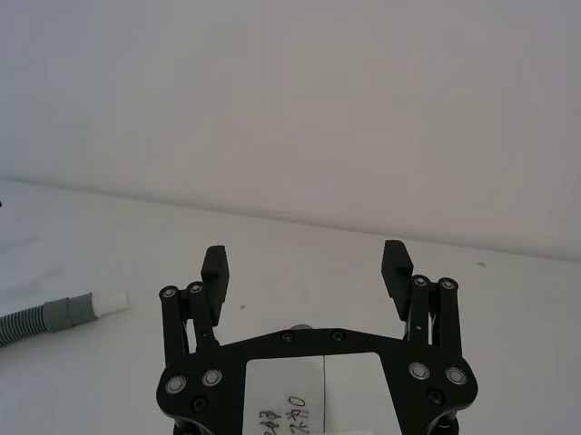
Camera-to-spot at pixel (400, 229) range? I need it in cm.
49.4cm.
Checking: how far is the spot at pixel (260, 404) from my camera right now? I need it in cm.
10.0cm.
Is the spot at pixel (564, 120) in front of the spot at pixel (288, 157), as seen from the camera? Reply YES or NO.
YES.
